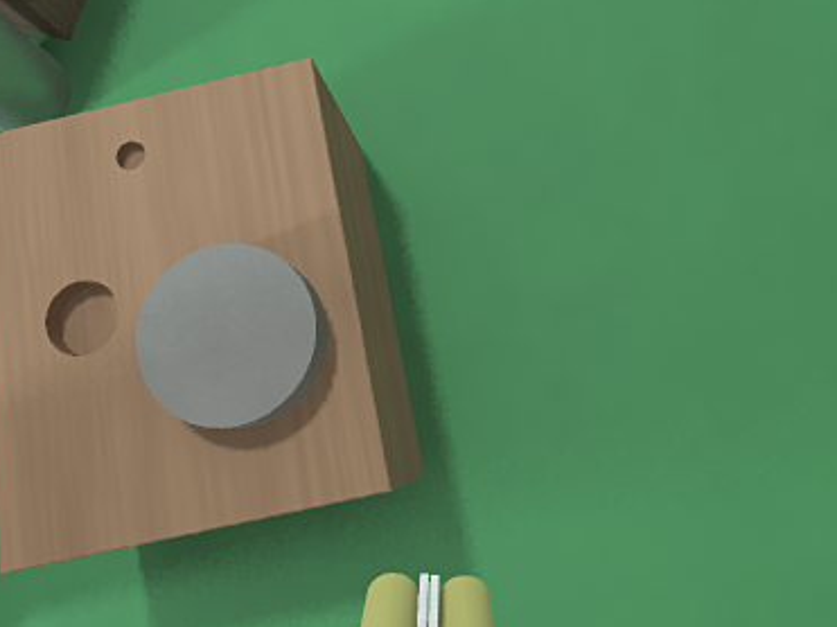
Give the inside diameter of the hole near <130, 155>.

1.0 centimetres

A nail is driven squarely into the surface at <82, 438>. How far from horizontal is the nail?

90 deg

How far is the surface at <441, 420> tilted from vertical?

90 deg

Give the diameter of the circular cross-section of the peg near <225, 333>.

5.3 centimetres

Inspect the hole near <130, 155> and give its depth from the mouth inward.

0.5 centimetres

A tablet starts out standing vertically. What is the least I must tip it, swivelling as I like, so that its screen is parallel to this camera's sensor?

78 deg

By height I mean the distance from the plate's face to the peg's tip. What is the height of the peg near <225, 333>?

1.3 centimetres

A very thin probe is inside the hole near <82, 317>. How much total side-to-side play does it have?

2.4 centimetres

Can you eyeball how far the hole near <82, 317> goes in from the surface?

0.8 centimetres

